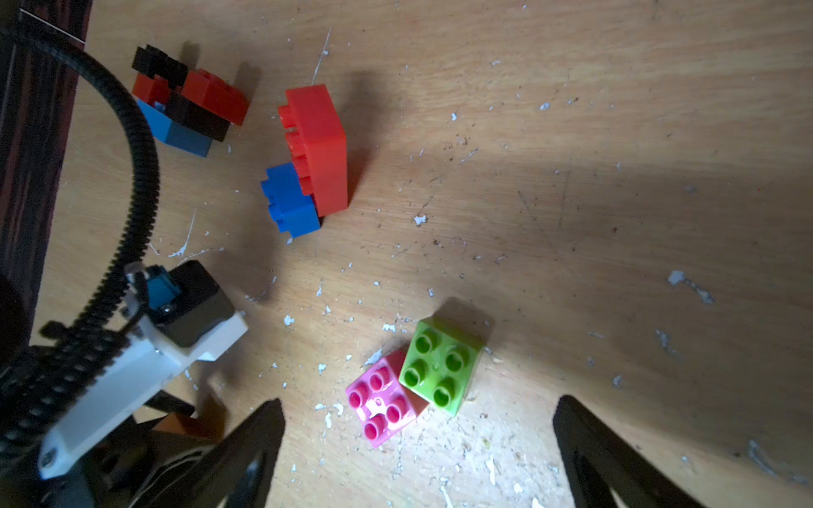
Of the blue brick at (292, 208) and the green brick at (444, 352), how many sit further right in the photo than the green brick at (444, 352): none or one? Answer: None.
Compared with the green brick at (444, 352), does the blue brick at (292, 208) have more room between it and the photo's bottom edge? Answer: Yes.
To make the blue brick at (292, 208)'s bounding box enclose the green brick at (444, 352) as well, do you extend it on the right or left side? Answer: Right.
